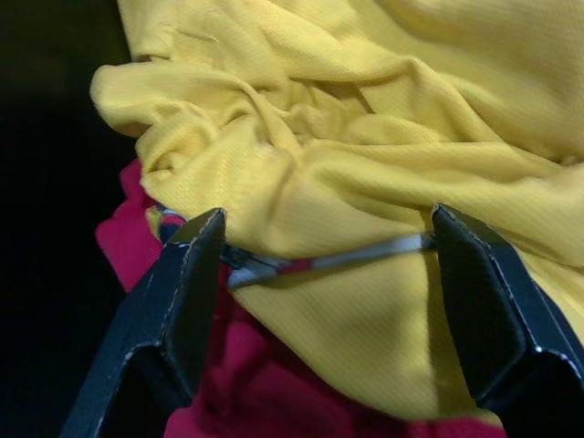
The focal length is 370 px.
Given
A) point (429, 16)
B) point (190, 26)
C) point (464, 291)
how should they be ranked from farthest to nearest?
point (190, 26) → point (429, 16) → point (464, 291)

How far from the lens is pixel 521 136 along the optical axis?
112 millimetres

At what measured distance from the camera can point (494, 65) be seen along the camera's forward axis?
0.111 meters

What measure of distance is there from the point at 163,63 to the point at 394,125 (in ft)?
0.307

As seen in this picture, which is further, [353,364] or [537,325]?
[353,364]

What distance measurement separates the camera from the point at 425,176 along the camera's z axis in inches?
4.35

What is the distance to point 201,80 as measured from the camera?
13.7cm

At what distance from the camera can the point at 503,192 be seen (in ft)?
0.331

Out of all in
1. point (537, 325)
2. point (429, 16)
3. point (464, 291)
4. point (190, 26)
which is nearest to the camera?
point (537, 325)

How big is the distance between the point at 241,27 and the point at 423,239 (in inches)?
3.94

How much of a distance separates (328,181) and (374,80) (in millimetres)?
43

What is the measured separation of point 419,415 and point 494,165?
0.240 feet

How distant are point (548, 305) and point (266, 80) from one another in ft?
0.371

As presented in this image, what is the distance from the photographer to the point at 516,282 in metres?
0.075

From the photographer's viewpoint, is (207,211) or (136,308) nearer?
(136,308)

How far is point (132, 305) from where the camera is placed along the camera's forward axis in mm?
73

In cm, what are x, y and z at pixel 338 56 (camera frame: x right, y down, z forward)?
(1.7, -5.7, 12.9)

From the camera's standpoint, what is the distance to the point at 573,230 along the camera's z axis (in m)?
0.095

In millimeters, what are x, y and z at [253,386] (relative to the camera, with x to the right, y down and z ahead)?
(-13, 56, 124)

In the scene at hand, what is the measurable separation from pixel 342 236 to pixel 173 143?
0.225 ft

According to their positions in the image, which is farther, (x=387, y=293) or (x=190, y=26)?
(x=190, y=26)

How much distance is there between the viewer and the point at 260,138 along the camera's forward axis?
128 mm

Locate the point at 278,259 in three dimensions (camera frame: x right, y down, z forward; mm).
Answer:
(-4, 12, 113)
